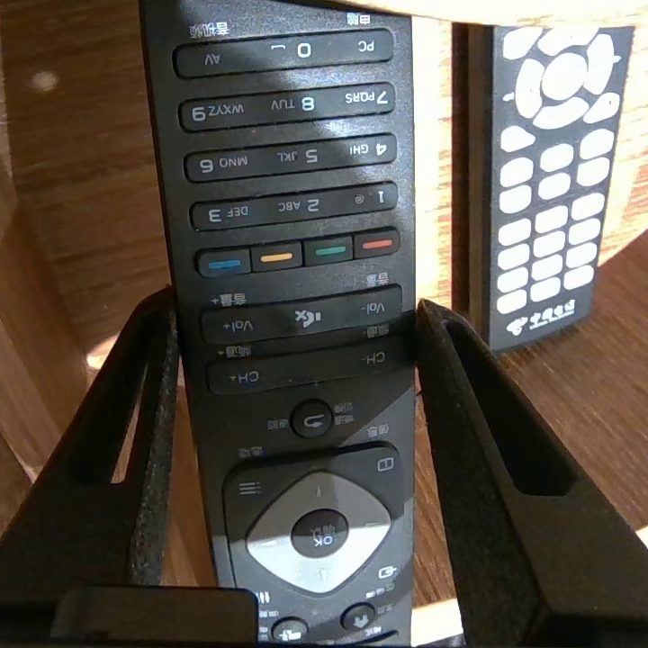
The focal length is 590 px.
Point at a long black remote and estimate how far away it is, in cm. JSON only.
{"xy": [277, 75], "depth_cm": 9.5}
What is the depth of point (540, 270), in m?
0.22
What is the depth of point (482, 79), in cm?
17.7
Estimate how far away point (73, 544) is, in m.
0.06
